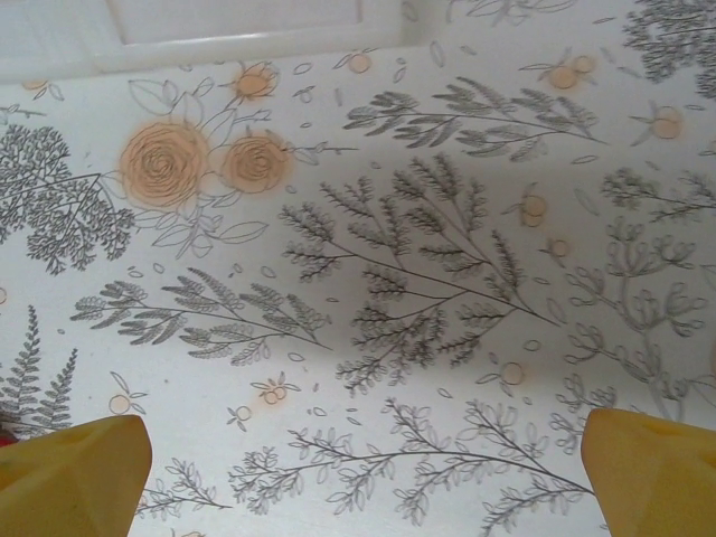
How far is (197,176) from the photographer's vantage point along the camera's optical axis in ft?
0.628

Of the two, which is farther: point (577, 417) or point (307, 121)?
point (307, 121)

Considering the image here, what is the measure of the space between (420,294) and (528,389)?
57 mm

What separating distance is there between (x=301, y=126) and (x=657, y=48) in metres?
0.160

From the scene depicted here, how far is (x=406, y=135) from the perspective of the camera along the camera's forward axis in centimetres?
18.9

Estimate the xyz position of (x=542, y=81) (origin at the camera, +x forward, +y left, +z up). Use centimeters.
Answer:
(19.0, -7.9, 8.2)

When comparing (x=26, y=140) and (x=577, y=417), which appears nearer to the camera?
(x=577, y=417)

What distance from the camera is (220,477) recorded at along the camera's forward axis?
0.565 feet

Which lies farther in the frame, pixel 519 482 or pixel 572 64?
pixel 572 64

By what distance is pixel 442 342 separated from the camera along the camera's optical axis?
176 mm

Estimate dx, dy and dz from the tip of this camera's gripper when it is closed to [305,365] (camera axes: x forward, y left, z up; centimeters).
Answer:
(8.4, 2.4, -0.4)

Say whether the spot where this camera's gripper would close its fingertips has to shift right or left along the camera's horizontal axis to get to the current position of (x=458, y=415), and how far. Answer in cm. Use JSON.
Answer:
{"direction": "right", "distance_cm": 3.7}

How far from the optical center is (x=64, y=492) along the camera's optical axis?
69mm

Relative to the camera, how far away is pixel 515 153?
0.186m

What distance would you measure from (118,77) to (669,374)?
26.9 cm

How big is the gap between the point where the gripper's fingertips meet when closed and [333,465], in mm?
89

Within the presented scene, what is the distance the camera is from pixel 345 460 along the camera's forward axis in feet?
0.561

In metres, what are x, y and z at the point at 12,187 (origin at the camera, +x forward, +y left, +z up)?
(0.195, 0.157, 0.036)

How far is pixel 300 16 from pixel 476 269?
11.8 cm

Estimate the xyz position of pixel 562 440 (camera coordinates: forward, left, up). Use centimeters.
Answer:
(16.8, -7.8, -6.7)

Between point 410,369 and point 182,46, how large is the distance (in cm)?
15.3

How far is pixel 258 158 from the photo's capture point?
0.191 meters

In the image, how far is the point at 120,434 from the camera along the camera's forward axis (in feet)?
0.275

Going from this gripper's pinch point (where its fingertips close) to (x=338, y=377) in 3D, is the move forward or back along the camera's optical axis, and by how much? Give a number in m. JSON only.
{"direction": "forward", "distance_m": 0.083}

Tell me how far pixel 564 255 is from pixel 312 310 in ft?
0.347
